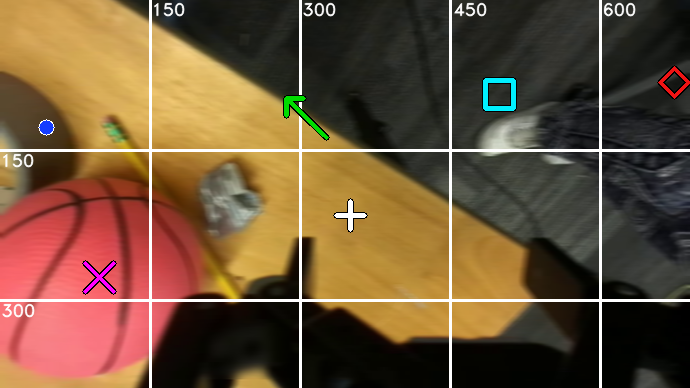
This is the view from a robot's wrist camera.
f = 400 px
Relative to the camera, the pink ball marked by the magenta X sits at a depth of 0.196 m.
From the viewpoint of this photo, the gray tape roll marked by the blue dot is 0.249 m away.
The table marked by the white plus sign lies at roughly 0.307 m from the camera.
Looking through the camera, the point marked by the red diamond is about 1.199 m away.
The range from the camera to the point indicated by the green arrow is 0.277 m.
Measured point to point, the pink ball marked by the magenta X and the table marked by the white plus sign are 0.169 m apart.
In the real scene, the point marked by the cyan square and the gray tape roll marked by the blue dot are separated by 1.181 m, point to point.
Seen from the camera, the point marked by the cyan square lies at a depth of 1.197 m.
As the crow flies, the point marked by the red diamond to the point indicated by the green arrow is 1.413 m.
